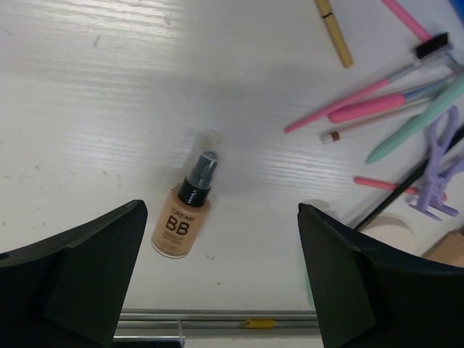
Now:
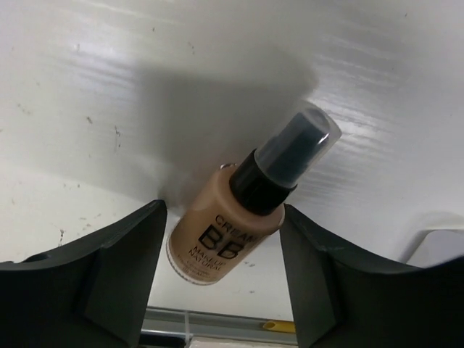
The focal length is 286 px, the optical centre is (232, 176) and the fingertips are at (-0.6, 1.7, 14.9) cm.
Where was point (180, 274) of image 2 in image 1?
[160, 253]
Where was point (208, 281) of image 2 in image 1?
[177, 255]
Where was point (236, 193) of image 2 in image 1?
[180, 197]
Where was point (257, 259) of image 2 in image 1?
[216, 253]
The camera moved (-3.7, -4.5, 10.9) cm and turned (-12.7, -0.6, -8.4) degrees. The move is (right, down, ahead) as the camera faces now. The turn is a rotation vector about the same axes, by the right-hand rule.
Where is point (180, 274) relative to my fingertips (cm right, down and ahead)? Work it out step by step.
Match in image 1: (160, 253)
Lens distortion: small
Corrected for the turn = (160, 253) rotated by (12.7, 0.6, 8.4) degrees = (160, 177)
Shift in y = 177 - 274 = -97 px
Pixels from centre = 177 - 176 = 1 px
Depth = (focal length * move down - pixels from centre * move ahead) / shift = (286 * (-4.5) - 1 * 10.9) / (-97) = (-1287 - 10.9) / (-97) = -1297.9 / (-97) = 13.4 cm
Right of the camera = (x - centre x) * depth / focal length = (180 - 232) * 13.4 / 286 = -2.4 cm
Down from the camera = (y - centre y) * depth / focal length = (274 - 176) * 13.4 / 286 = 4.6 cm
From the fingertips = (right, down, depth) - fingertips = (-2.4, 4.6, 13.4) - (-0.6, 1.7, 14.9) = (-1.8, 2.9, -1.5) cm
Is that point where the fingertips would close? maybe
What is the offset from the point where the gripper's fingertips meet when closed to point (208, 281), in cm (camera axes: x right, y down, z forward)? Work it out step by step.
Match in image 1: (177, 255)
Lens distortion: small
Corrected for the turn = (177, 255) rotated by (12.7, 0.6, 8.4) degrees = (176, 182)
Shift in y = 182 - 281 = -99 px
Pixels from centre = 182 - 176 = 6 px
Depth = (focal length * move down - pixels from centre * move ahead) / shift = (286 * (-4.5) - 6 * 10.9) / (-99) = (-1287 - 65.4) / (-99) = -1352.4 / (-99) = 13.7 cm
Right of the camera = (x - centre x) * depth / focal length = (208 - 232) * 13.7 / 286 = -1.1 cm
Down from the camera = (y - centre y) * depth / focal length = (281 - 176) * 13.7 / 286 = 5.0 cm
From the fingertips = (right, down, depth) - fingertips = (-1.1, 5.0, 13.7) - (-0.6, 1.7, 14.9) = (-0.5, 3.3, -1.2) cm
Is that point where the fingertips would close? maybe
